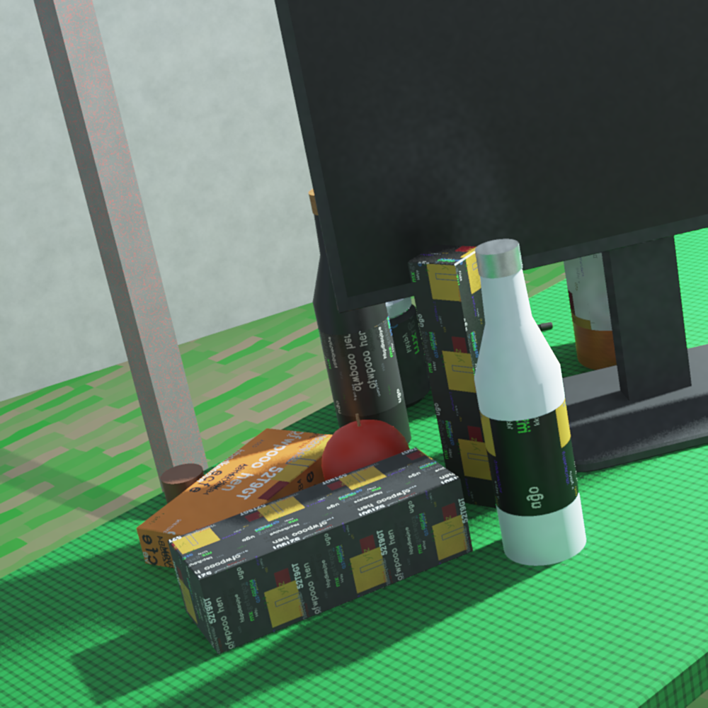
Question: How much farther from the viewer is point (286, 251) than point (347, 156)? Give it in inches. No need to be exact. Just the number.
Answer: 118

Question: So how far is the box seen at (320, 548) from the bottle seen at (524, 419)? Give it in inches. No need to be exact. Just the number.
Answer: 7

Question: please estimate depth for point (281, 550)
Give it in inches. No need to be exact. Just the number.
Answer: 42

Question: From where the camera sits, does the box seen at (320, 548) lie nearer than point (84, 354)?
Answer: Yes

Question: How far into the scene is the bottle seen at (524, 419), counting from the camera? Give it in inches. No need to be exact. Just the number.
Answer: 42

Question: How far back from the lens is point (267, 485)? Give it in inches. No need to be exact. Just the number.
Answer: 48

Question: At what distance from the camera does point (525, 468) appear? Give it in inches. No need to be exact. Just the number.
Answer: 42

